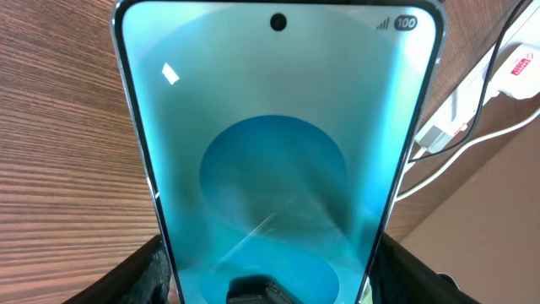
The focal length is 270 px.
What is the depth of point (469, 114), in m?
0.342
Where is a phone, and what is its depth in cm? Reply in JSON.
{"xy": [276, 88], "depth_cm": 6.7}
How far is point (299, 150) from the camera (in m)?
0.074
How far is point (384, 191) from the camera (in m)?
0.078
